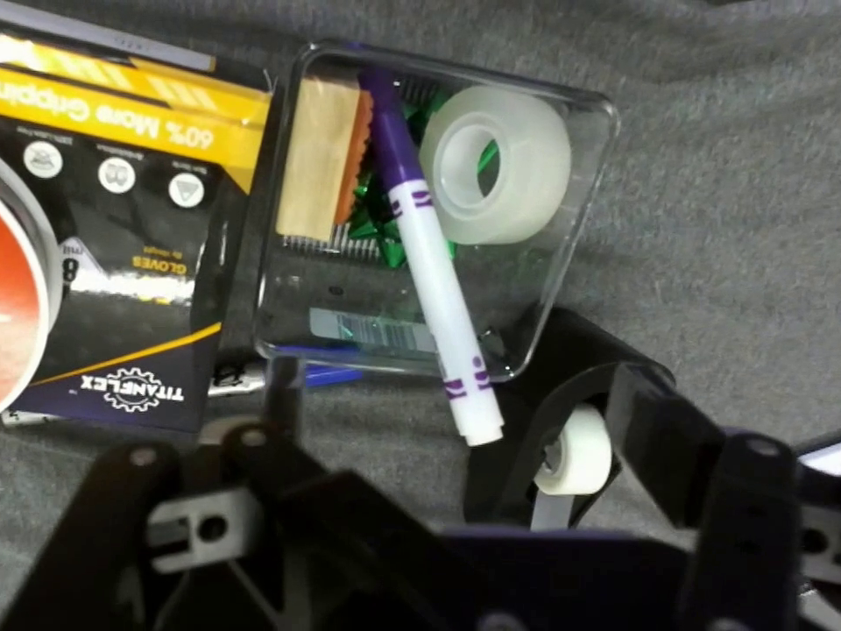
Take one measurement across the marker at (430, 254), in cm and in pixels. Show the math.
True size ≈ 1.5 cm
Opposite edges: (407, 262), (448, 249)
Apparent size = √((448 - 407)² + (262 - 249)²) = 43 px
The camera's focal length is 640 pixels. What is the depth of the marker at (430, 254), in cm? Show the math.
Distance = focal length × true size / apparent size = 640 × 1.5 / 43 = 22.3 cm
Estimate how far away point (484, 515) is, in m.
0.326
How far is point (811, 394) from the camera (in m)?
0.364
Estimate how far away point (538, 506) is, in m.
0.304
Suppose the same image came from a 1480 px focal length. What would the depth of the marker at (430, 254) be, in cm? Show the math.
Distance = focal length × true size / apparent size = 1480 × 1.5 / 43 = 51.6 cm
